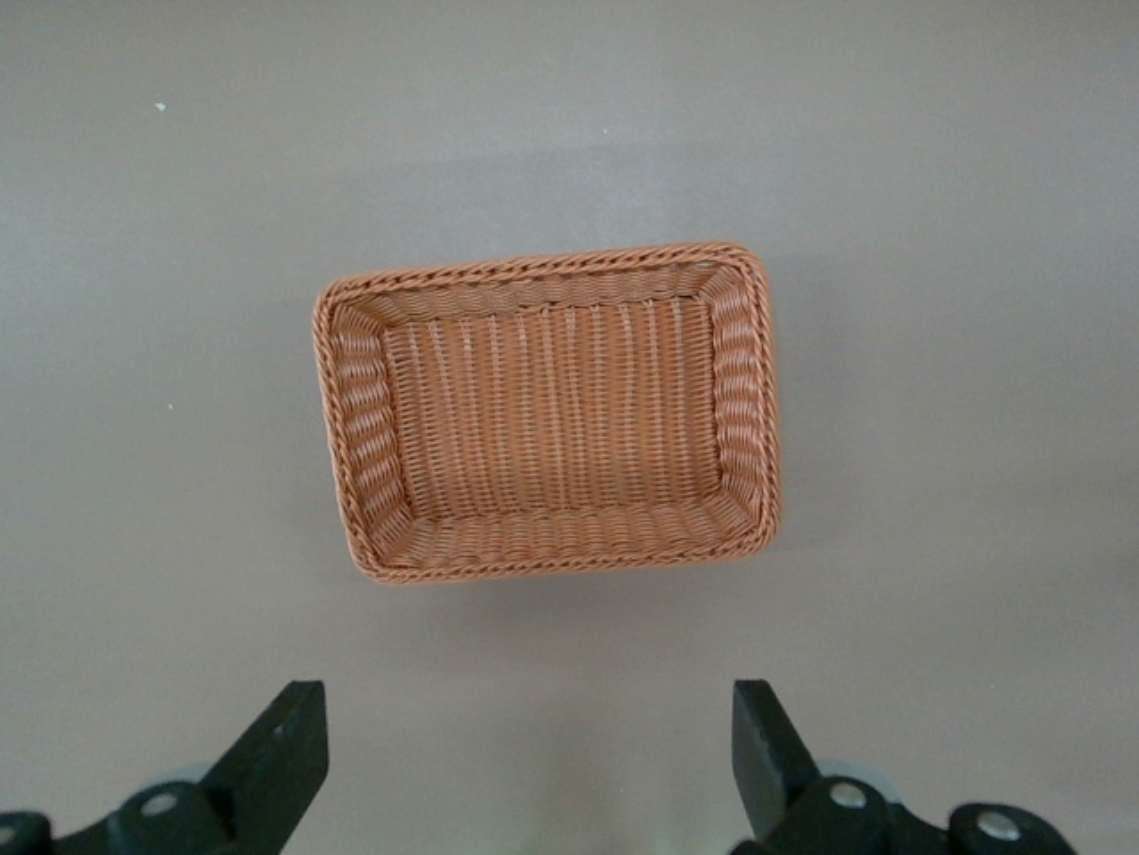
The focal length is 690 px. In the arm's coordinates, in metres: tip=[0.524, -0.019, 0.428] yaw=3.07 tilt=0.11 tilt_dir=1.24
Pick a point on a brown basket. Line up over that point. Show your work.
Brown basket: at (556, 410)
Where the gripper would land: (577, 410)
Gap right in the picture ~ -0.018 m
Gap up in the picture ~ 0.000 m
Picture right, in the arm's axes = (cos(yaw), sin(yaw)) = (cos(3.07), sin(3.07)) = (-0.997, 0.072)
Picture up, in the arm's axes = (-sin(yaw), cos(yaw)) = (-0.072, -0.997)
Move = gap right * picture right + gap up * picture up = -0.018 * (-0.997, 0.072) + 0.000 * (-0.072, -0.997) = (0.018, -0.001) m
New position = tip + move = (0.524, -0.019) + (0.018, -0.001) = (0.542, -0.020) m
Length of the move = sqrt(0.018**2 + (-0.001)**2) = 0.018 m
Lined up already (within 0.02 m)? 0.018 < 0.02, so yes
